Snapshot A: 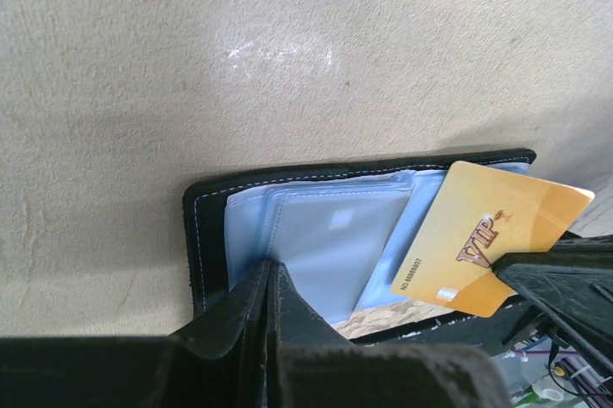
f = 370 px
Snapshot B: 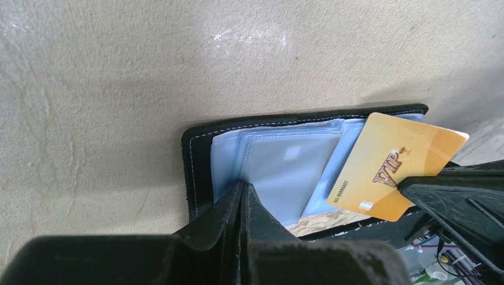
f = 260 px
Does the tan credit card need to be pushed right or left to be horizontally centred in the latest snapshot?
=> Left
